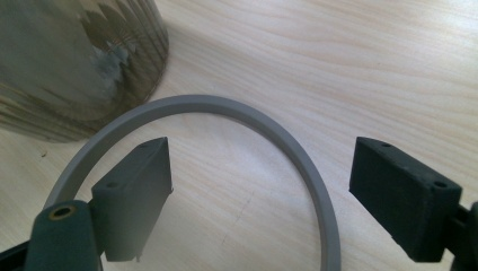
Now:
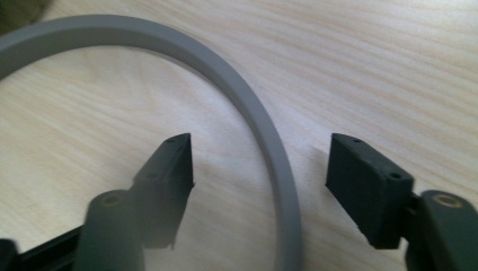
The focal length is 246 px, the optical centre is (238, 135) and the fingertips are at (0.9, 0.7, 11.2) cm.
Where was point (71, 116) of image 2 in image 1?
[175, 161]
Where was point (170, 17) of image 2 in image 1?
[243, 94]
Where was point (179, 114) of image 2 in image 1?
[251, 163]
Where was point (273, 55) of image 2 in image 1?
[316, 124]
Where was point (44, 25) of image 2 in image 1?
[151, 104]
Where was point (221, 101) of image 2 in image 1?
[280, 154]
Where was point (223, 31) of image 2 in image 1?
[280, 105]
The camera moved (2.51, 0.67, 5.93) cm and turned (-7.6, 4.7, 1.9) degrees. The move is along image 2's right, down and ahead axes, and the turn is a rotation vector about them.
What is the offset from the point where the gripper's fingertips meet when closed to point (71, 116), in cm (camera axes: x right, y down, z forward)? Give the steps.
Same point in image 1: (175, 161)
Lens distortion: small
Without the rotation = (175, 161) rotated by (7.6, -4.7, -1.9) degrees = (154, 131)
Parallax in x = 154 - 71 = 83 px
Pixels from centre = 154 - 238 = -84 px
Depth = (focal length * move right - pixels from centre * move ahead) / parallax = (246 * 2.51 - (-84) * 5.93) / 83 = (617.46 - (-498.12)) / 83 = 1115.58 / 83 = 13.4 cm
Right of the camera = (x - centre x) * depth / focal length = (71 - 238) * 13.4 / 246 = -9.1 cm
Down from the camera = (y - centre y) * depth / focal length = (116 - 135) * 13.4 / 246 = -1.0 cm
Offset = (right, down, depth) - fingertips = (-9.1, -1.0, 13.4) - (0.9, 0.7, 11.2) = (-10.0, -1.7, 2.2) cm
Would the fingertips close on that exact spot? no
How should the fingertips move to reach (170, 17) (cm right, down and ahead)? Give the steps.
Same point in image 1: (243, 94)
Lens distortion: small
Without the rotation = (243, 94) rotated by (7.6, -4.7, -1.9) degrees = (221, 60)
Parallax in x = 221 - 170 = 51 px
Pixels from centre = 221 - 238 = -17 px
Depth = (focal length * move right - pixels from centre * move ahead) / parallax = (246 * 2.51 - (-17) * 5.93) / 51 = (617.46 - (-100.81)) / 51 = 718.27 / 51 = 14.1 cm
Right of the camera = (x - centre x) * depth / focal length = (170 - 238) * 14.1 / 246 = -3.9 cm
Down from the camera = (y - centre y) * depth / focal length = (17 - 135) * 14.1 / 246 = -6.8 cm
Offset = (right, down, depth) - fingertips = (-3.9, -6.8, 14.1) - (0.9, 0.7, 11.2) = (-4.8, -7.5, 2.9) cm
Would the fingertips close on that exact spot? no
